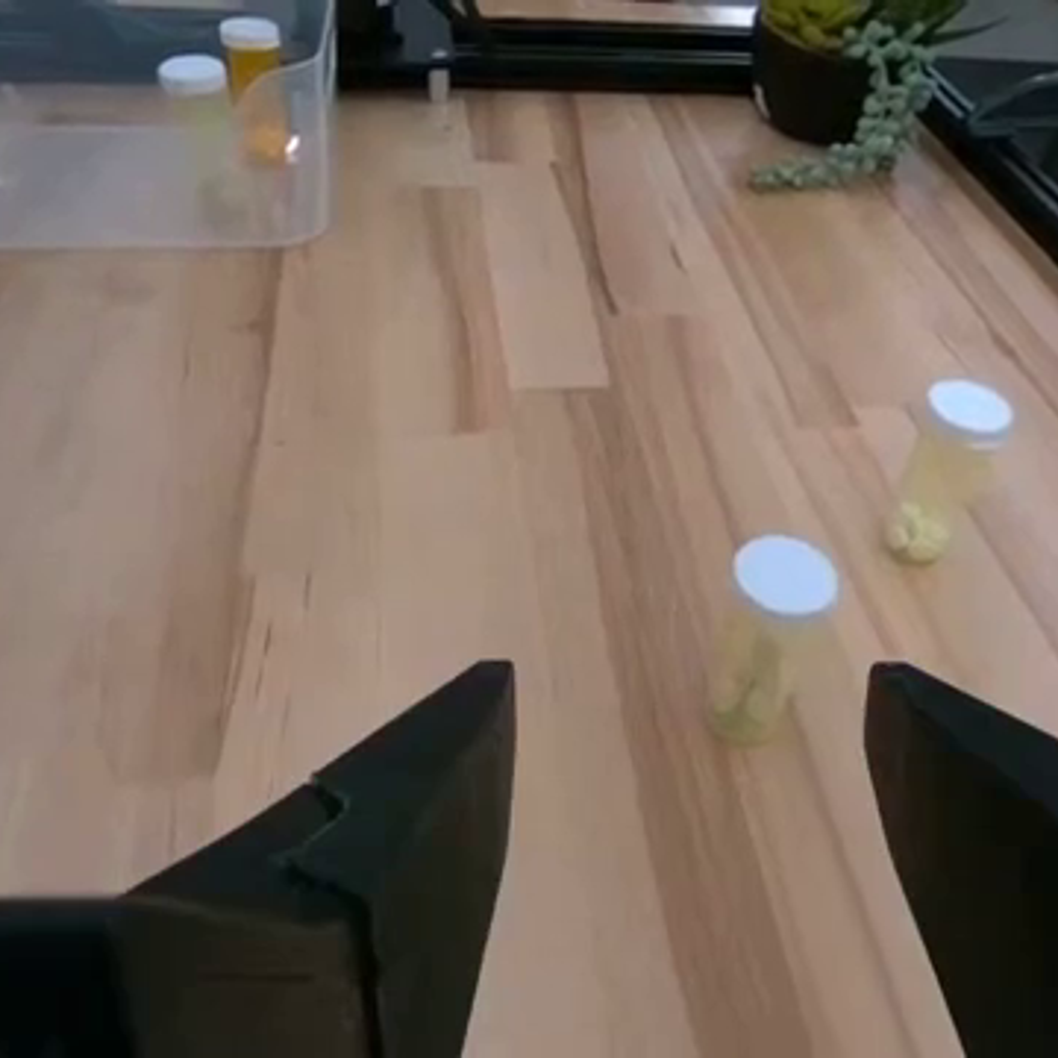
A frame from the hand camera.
### Which way do you tap the white cap at [780, 568], right or left in this view, to close the gap between it and the bottle at [962, 415]?
A) left B) right
B) right

### Would turning the camera to the right make the white cap at [780, 568] drift toward the edge of the frame?
A) no B) yes
A) no

